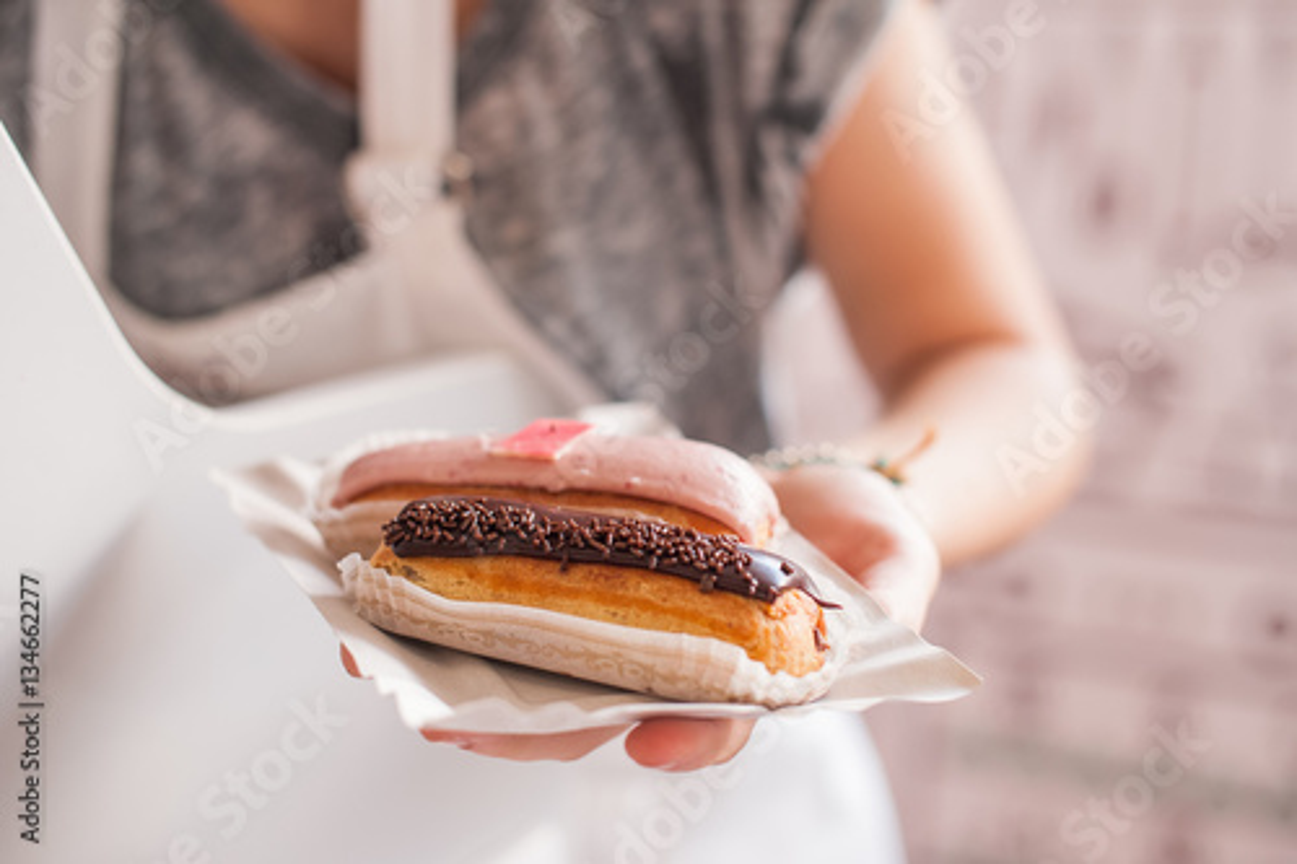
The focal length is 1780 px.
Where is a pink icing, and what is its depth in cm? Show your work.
Location: (587, 470)
Edges: (348, 465), (769, 486)
Apparent size = √((769 − 348)² + (486 − 465)²) = 422 px
True size ≈ 12.1 cm
Depth = focal length × true size ÷ apparent size = 1780 × 12.1 ÷ 422 = 51.0 cm
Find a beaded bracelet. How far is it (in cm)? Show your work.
Location: (841, 457)
Edges: (750, 460), (935, 439)
Apparent size = √((935 − 750)² + (460 − 439)²) = 186 px
True size ≈ 6.0 cm
Depth = focal length × true size ÷ apparent size = 1780 × 6.0 ÷ 186 = 57.4 cm
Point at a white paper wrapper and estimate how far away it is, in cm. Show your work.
Location: (564, 696)
Edges: (237, 515), (974, 686)
Apparent size = √((974 − 237)² + (686 − 515)²) = 757 px
True size ≈ 19.6 cm
Depth = focal length × true size ÷ apparent size = 1780 × 19.6 ÷ 757 = 46.1 cm
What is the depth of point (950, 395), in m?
0.69
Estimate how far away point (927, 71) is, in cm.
74.5
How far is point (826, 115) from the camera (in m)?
0.71
